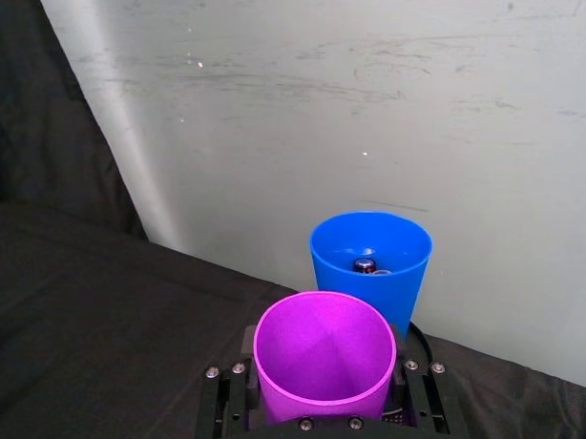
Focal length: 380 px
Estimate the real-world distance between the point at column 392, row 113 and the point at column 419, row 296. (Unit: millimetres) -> I'd say 362 mm.
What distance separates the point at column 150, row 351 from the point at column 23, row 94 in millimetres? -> Looks like 613 mm.
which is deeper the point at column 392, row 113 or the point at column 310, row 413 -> the point at column 392, row 113
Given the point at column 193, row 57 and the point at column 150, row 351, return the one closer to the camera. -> Closer: the point at column 150, row 351
